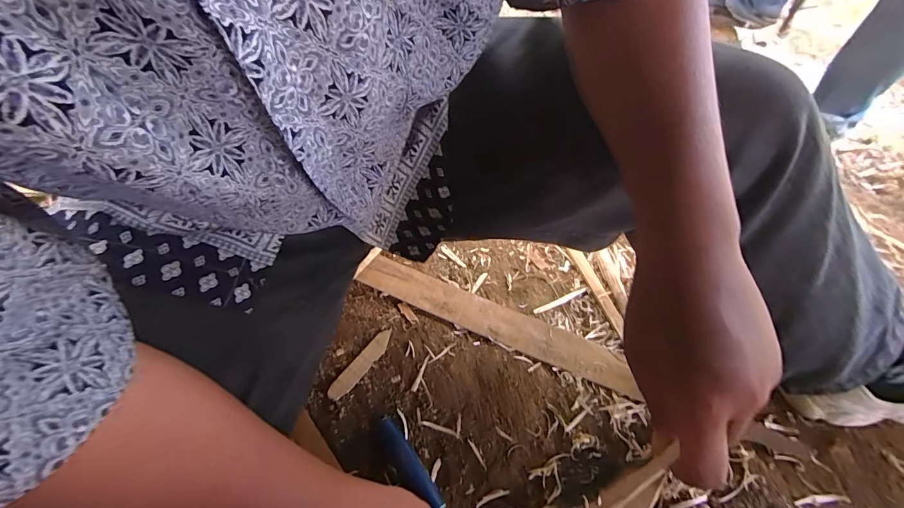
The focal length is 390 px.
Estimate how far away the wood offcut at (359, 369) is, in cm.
48.9
